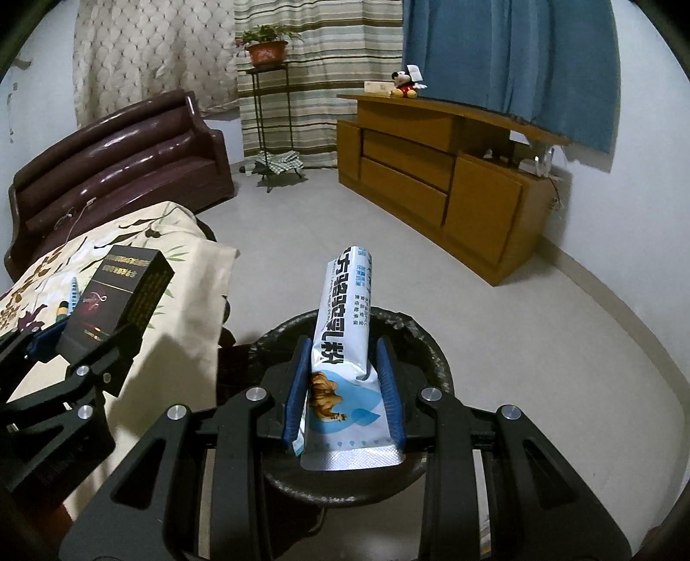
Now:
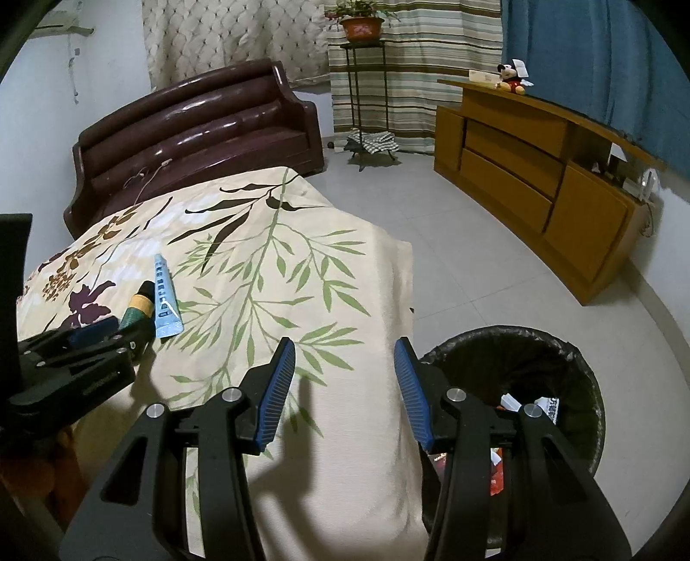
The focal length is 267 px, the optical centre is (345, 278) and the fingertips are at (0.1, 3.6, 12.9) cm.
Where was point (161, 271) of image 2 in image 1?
[74, 291]
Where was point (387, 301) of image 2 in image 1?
[189, 290]
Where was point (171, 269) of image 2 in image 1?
[80, 289]
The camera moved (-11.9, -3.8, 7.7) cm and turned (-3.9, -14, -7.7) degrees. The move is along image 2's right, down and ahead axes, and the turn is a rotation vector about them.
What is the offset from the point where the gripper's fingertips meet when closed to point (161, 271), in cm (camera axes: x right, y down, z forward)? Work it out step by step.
Same point in image 1: (74, 291)
Lens distortion: too large to triangulate
Depth ~ 19.5 cm
Right of the camera ~ -16.3 cm
Down from the camera ~ -0.6 cm
From the fingertips = (right, down, depth) - fingertips = (-16.3, -0.6, 19.5) - (0.1, 3.6, 12.9) = (-16.4, -4.2, 6.6) cm
Between the fingers? no
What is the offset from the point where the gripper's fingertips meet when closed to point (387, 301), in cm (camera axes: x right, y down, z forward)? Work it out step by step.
Same point in image 1: (189, 290)
Lens distortion: too large to triangulate
Depth ~ 18.2 cm
Right of the camera = (x - centre x) * depth / focal length = (387 - 345) * 18.2 / 267 = 2.9 cm
Down from the camera = (y - centre y) * depth / focal length = (301 - 278) * 18.2 / 267 = 1.6 cm
From the fingertips = (right, down, depth) - fingertips = (2.9, 1.6, 18.2) - (0.1, 3.6, 12.9) = (2.8, -2.0, 5.3) cm
Between the fingers? no
